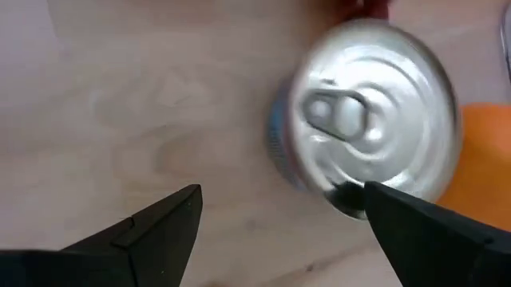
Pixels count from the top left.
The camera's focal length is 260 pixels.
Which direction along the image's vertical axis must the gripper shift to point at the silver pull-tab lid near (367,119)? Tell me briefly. Up in the wrist-cam view.
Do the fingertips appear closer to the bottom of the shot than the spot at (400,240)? No.
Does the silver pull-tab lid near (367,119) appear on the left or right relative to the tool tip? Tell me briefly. Going by the photo, right.
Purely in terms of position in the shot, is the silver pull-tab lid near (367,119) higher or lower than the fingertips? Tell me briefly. In the shot, the silver pull-tab lid near (367,119) appears higher than the fingertips.
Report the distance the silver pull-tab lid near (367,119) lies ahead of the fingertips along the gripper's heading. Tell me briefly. Approximately 1.9 cm.
